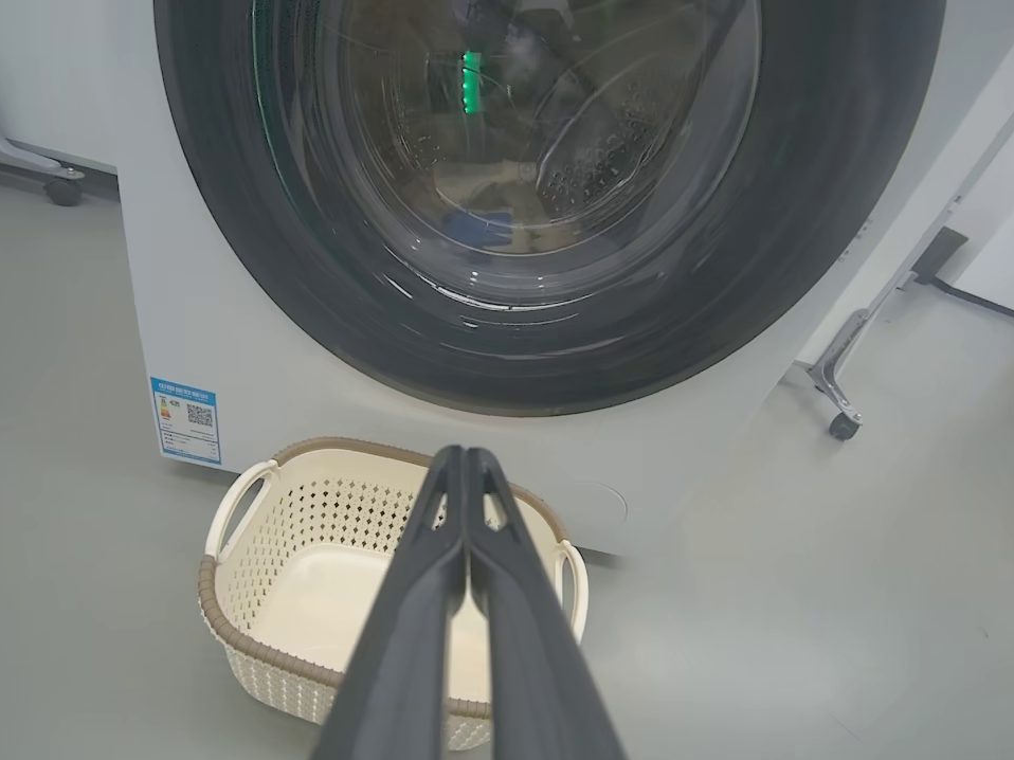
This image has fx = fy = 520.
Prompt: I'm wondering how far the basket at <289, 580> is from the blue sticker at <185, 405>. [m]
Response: 0.198

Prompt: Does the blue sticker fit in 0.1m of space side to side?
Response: yes

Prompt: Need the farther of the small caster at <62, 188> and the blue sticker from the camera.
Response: small caster

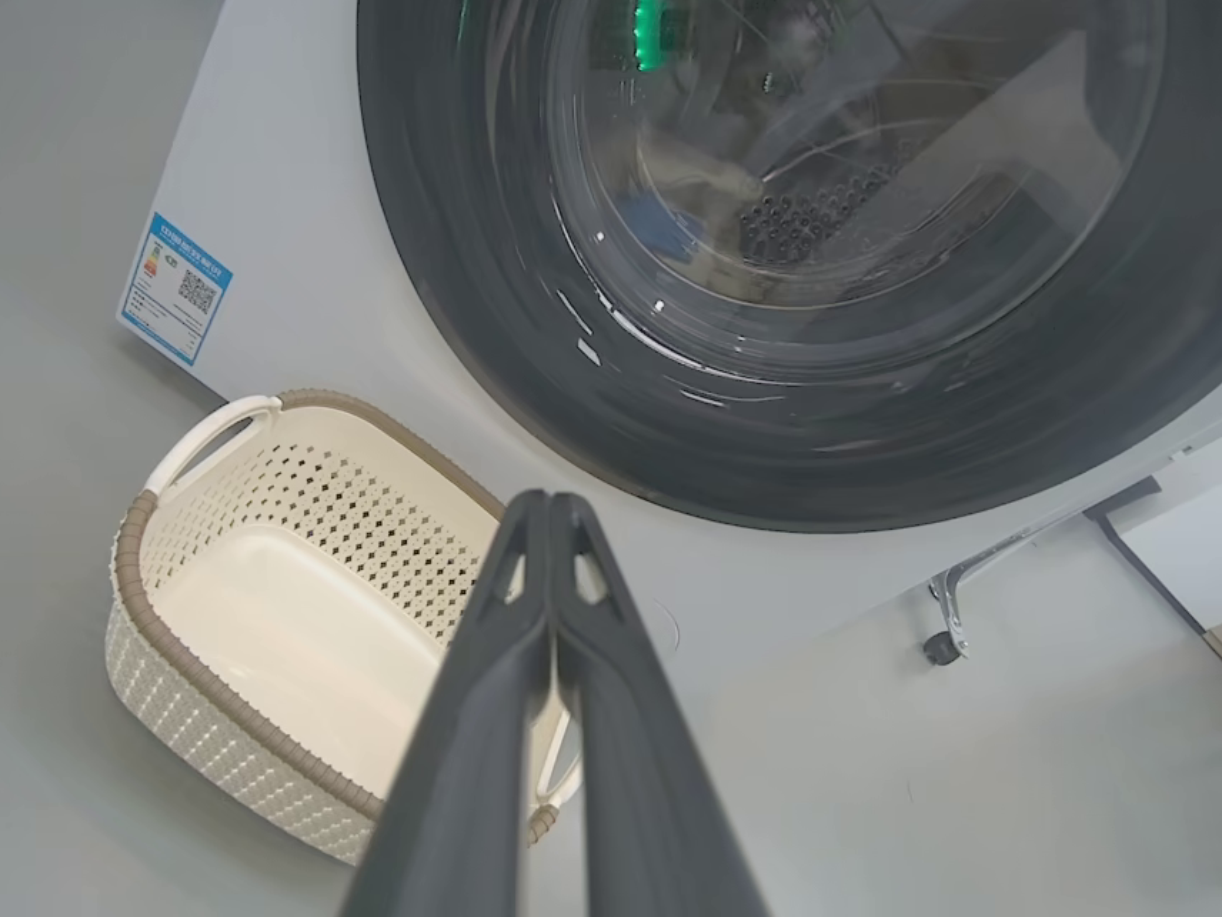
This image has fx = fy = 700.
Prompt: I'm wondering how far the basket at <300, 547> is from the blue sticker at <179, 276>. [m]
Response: 0.209

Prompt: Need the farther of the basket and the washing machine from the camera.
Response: basket

